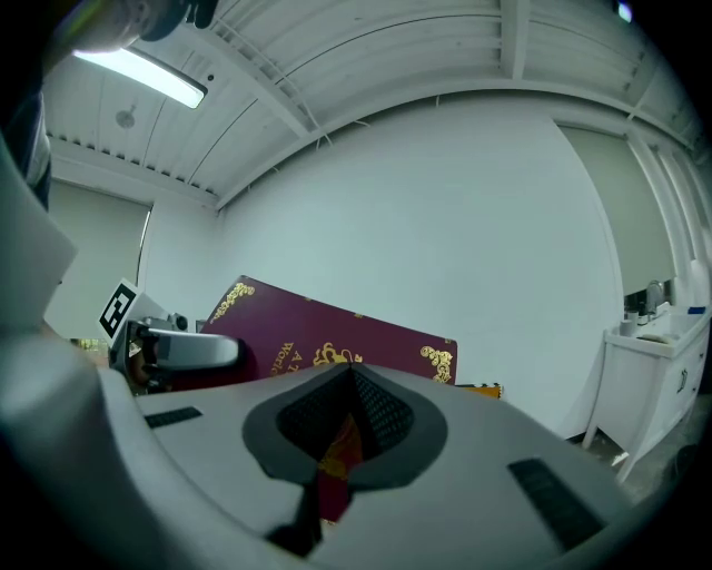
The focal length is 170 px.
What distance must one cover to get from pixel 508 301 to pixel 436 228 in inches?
22.83

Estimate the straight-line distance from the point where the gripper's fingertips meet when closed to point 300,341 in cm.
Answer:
4.1

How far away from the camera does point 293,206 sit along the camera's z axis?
1.493 meters

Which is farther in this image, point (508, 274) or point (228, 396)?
point (508, 274)

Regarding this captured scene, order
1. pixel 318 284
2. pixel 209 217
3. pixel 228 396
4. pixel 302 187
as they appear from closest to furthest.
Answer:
1. pixel 228 396
2. pixel 318 284
3. pixel 302 187
4. pixel 209 217

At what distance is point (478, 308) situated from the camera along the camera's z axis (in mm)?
775

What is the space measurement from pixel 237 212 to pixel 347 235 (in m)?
1.966

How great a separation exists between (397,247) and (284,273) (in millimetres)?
1009

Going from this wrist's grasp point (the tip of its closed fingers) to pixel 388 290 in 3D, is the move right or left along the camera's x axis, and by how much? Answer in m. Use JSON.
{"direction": "right", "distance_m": 0.227}

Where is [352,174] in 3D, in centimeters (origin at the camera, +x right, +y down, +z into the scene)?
(-0.8, -89.6, 122.8)

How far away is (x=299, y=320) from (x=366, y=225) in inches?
42.90

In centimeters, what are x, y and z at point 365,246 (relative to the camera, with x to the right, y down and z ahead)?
(8.4, -25.0, 111.4)

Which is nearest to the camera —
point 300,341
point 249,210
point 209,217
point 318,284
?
point 300,341

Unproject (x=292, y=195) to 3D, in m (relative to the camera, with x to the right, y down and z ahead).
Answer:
(-0.618, -0.893, 1.526)

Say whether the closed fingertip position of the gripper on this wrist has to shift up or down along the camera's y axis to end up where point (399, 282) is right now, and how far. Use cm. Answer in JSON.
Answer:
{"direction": "up", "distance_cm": 6.0}

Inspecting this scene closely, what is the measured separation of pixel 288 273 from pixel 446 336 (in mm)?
1295

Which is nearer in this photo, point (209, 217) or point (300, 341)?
point (300, 341)

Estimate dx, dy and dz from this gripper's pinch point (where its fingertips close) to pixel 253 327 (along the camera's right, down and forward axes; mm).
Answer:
(-81, -14, 25)

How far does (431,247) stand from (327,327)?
956 mm

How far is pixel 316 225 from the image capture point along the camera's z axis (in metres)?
1.331

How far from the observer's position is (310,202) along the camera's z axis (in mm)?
1392

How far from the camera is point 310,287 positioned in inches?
50.72

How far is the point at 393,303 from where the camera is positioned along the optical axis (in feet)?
3.259

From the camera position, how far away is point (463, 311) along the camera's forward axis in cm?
81.2

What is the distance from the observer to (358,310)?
3.571 ft

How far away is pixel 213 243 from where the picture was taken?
2.146m

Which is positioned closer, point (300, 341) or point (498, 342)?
point (300, 341)
